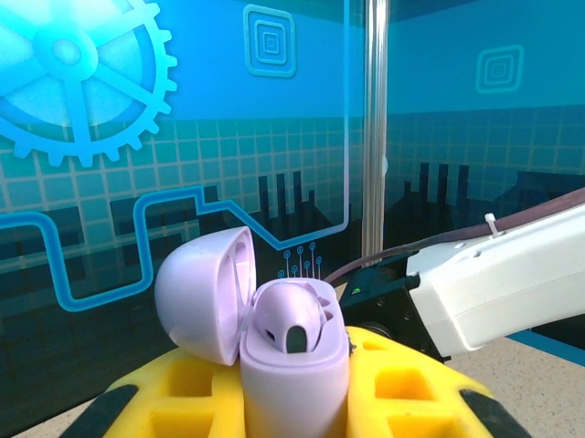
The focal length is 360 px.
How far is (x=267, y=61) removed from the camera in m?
0.647

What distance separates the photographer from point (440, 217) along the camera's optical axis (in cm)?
77.3

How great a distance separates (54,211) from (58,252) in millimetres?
56

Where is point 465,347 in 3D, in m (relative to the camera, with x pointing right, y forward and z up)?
(0.100, 0.204, -0.074)

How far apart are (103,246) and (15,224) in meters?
0.109

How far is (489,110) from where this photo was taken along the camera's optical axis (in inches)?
25.86

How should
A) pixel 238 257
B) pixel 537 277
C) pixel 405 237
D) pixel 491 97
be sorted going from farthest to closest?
pixel 405 237 > pixel 491 97 > pixel 537 277 > pixel 238 257

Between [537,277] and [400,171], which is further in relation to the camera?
[400,171]

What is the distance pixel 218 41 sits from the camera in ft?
1.902

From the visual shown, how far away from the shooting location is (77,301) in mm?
502

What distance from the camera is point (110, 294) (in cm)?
53.1

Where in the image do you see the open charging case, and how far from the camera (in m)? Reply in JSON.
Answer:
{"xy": [292, 366], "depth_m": 0.056}

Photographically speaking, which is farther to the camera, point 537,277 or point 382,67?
point 382,67

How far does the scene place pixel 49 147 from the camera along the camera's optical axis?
45.4cm

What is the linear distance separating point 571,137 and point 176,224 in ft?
2.164

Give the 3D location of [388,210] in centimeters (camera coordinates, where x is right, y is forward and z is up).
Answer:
(23.4, 87.2, 2.0)

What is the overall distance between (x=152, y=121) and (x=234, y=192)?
0.183 metres

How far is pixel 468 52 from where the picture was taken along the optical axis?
2.181ft
